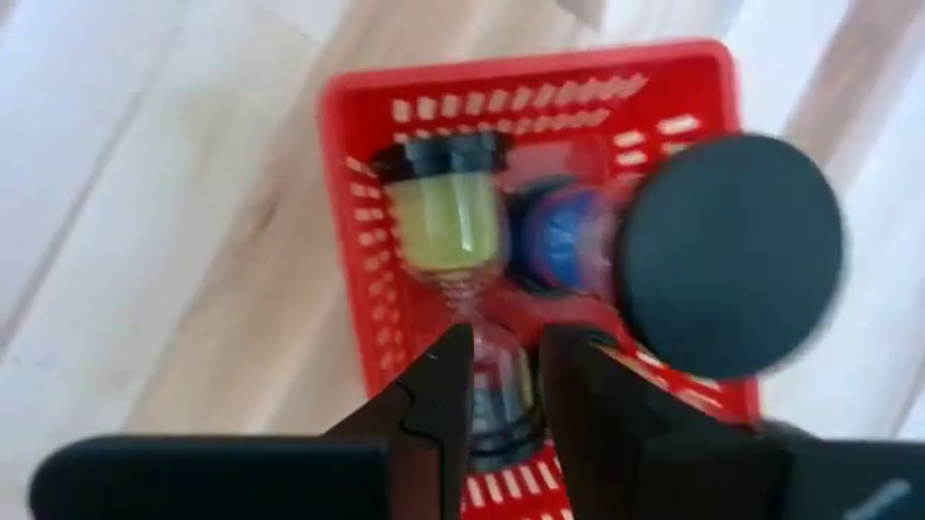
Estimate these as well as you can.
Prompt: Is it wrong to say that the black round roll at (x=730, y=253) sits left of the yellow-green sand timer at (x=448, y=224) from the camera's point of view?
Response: yes

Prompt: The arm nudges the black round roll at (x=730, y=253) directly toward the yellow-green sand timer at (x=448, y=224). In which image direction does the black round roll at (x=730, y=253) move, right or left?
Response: left

